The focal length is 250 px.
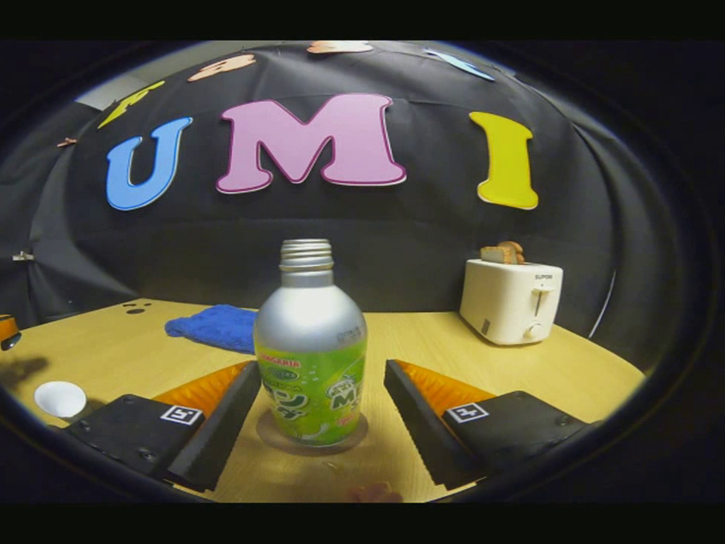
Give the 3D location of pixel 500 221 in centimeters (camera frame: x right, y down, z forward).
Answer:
(33.6, -13.7, 50.0)

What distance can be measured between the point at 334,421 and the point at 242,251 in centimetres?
45.8

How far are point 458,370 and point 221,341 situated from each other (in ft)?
1.156

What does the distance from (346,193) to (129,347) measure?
535mm

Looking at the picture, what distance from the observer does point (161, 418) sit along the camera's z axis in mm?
52

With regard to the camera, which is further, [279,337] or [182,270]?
[182,270]

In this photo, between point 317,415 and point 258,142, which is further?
point 258,142

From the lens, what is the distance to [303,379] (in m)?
0.121

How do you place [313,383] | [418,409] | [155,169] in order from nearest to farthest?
[418,409], [313,383], [155,169]

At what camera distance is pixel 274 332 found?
0.396 ft

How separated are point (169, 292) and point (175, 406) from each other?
0.600 meters

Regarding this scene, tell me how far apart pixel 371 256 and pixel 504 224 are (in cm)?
34.5

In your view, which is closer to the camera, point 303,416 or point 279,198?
point 303,416

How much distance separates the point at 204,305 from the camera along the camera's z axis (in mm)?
507

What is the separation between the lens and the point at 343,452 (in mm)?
144

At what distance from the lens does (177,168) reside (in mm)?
407

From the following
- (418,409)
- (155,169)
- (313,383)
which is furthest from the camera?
(155,169)

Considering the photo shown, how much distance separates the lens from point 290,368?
0.392ft

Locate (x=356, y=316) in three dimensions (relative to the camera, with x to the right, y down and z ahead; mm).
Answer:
(-3, 31, 143)

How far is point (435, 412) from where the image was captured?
0.090m

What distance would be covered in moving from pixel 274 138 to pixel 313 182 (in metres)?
0.149

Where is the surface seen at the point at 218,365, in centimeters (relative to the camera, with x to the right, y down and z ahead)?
(-19.1, 14.6, 26.1)

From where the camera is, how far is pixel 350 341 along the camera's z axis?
13.2 cm
